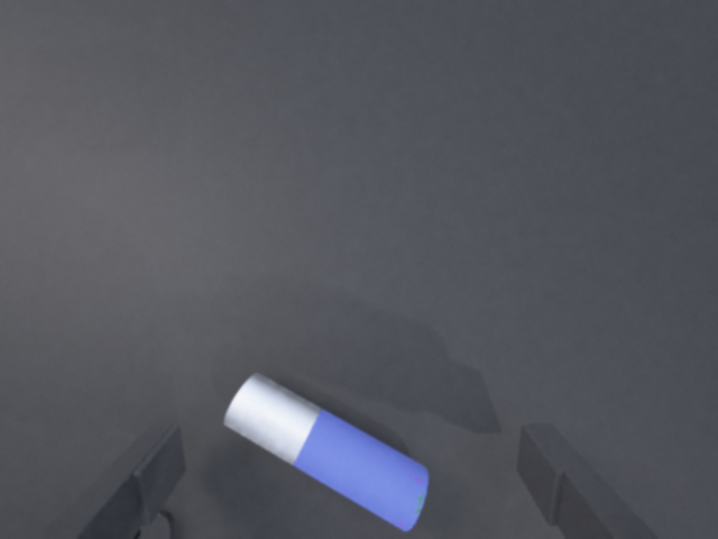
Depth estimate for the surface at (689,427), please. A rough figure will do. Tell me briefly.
Maybe 12 cm.
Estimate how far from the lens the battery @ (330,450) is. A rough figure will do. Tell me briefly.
Close to 10 cm.
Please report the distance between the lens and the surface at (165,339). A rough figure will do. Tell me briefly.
It's about 12 cm away.
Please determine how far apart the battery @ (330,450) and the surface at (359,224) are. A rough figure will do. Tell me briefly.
It's about 8 cm.
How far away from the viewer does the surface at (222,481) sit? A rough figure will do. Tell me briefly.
Roughly 11 cm from the viewpoint.
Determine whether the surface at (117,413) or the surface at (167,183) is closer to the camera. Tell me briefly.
It's the surface at (117,413).
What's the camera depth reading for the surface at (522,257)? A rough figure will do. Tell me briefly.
Depth: 13 cm.
